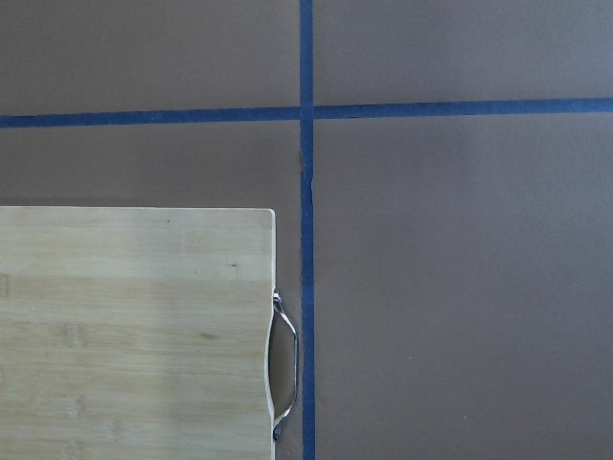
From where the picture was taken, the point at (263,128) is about 0.351 m away.
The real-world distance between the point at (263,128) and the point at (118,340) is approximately 0.203 m.
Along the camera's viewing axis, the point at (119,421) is 0.351 m out.
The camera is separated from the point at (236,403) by 0.346 m.
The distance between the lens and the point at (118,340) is 0.349 m.
